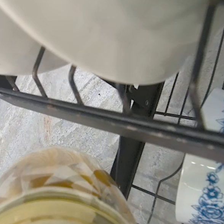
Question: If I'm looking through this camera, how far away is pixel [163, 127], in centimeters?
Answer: 7.9

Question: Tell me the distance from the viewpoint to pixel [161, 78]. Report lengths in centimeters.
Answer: 8.8

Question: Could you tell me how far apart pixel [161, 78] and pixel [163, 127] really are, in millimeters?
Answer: 17

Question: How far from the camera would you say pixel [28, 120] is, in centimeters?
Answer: 50.1

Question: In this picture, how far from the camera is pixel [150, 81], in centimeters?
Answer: 8.5

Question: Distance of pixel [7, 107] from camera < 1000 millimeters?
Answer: Yep

